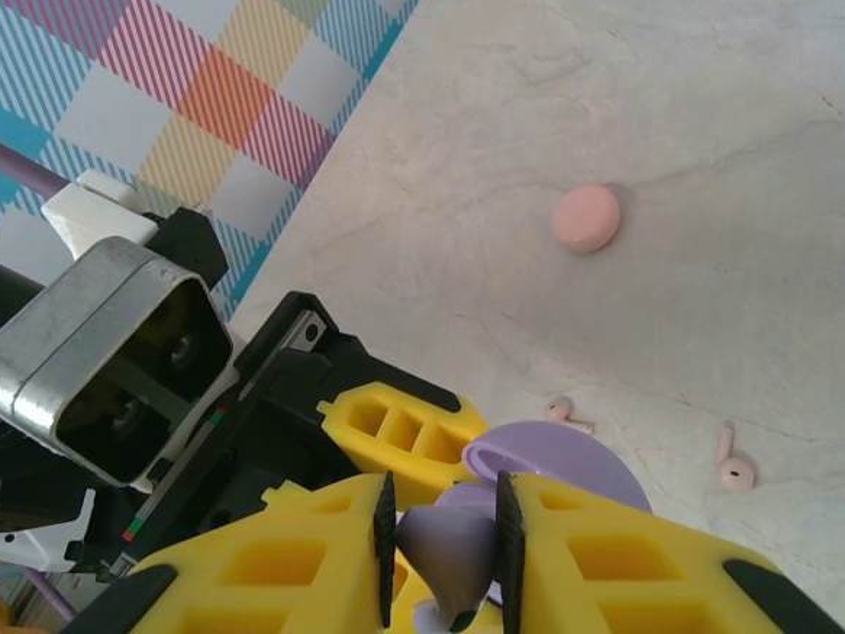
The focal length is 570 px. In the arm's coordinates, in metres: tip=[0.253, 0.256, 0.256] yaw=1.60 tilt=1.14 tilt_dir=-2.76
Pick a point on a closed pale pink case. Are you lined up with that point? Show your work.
Closed pale pink case: pixel (586, 216)
Spot straight below the gripper: (445, 502)
Gap right in the picture ≈ -0.047 m (as if seen from straight overhead; perspective puts the point's pixel right of the landing spot)
Gap up in the picture ≈ 0.226 m
Picture right, in the arm's axes = (cos(yaw), sin(yaw)) = (cos(1.60), sin(1.60)) = (-0.029, 1.000)
Picture up, in the arm's axes = (-sin(yaw), cos(yaw)) = (-1.000, -0.029)
Move = gap right × picture right + gap up × picture up = -0.047 × (-0.029, 1.000) + 0.226 × (-1.000, -0.029) = (-0.225, -0.054) m
Target = tip + move = (0.253, 0.256) + (-0.225, -0.054) = (0.028, 0.202) m
Distance to move = √((-0.225)² + (-0.054)²) = 0.231 m
Lined up (within 0.02 m)? 0.231 ≥ 0.02, so no
